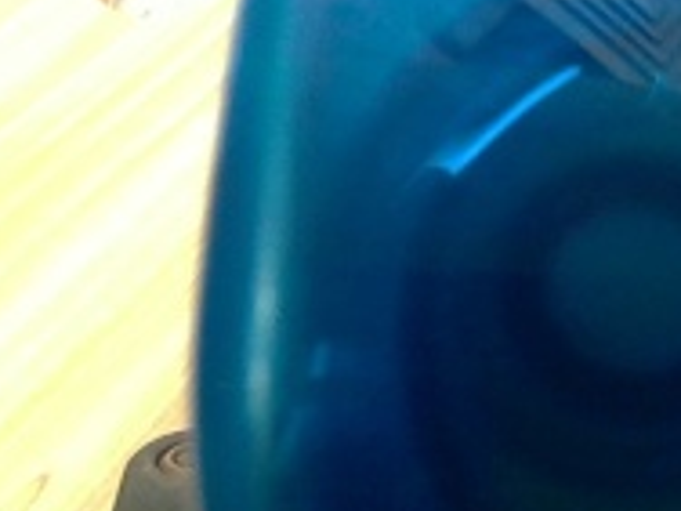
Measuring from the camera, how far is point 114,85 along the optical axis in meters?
0.268

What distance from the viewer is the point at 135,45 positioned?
0.898 ft

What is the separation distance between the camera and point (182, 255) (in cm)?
23.6

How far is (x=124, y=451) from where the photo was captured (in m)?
0.215

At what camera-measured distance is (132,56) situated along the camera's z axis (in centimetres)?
27.2

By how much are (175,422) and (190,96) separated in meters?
0.105

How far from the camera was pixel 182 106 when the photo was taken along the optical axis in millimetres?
260

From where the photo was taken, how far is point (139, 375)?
0.223 m

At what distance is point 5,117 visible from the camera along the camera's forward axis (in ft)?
0.886

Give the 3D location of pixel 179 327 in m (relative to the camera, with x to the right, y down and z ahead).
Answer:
(-0.044, 0.021, 0.227)

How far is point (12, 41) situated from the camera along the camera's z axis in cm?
28.4

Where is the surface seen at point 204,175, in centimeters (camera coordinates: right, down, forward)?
(-4.0, -2.4, 24.7)

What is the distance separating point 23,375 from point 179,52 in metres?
0.113

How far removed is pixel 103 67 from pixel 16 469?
0.130 m

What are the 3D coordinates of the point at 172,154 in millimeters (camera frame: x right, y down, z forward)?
(-50, -31, 253)
